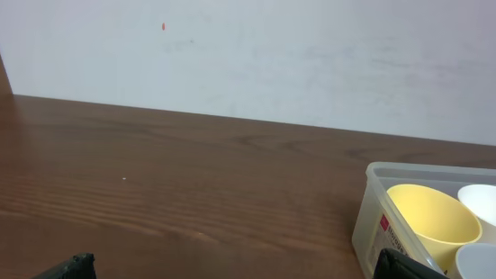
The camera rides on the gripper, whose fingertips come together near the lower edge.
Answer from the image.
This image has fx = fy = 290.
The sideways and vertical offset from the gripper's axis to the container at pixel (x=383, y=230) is 13.2 centimetres right and 9.0 centimetres down.
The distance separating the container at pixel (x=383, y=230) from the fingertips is 20.5 centimetres.
